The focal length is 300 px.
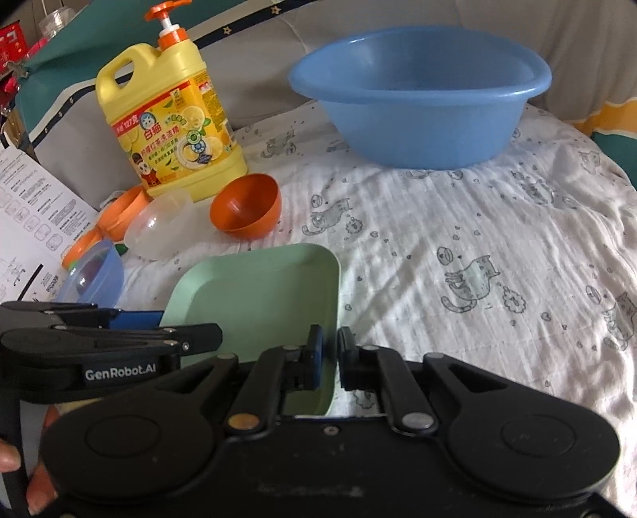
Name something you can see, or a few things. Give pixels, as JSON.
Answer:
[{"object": "printed paper sheet", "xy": [32, 207]}]

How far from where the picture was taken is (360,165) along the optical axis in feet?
0.945

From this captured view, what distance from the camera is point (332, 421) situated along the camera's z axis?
5.7 centimetres

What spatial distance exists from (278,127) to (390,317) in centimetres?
32.7

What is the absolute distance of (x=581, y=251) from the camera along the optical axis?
156 millimetres

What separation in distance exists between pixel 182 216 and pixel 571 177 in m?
0.391

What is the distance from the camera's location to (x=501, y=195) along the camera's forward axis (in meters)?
0.213

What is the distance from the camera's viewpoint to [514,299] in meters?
0.154

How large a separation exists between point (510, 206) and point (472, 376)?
184mm

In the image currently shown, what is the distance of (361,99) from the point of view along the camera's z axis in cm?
18.9

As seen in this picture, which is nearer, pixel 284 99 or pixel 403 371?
pixel 403 371

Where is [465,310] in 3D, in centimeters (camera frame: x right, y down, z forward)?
(8.0, 2.8, 16.1)

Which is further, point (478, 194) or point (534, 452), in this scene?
point (478, 194)

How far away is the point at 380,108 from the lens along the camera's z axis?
19.8cm

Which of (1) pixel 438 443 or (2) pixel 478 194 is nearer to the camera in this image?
(1) pixel 438 443

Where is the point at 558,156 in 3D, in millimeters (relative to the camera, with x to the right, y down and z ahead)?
(237, -110, 224)

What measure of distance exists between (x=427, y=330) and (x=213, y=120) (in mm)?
306

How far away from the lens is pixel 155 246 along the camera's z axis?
285mm
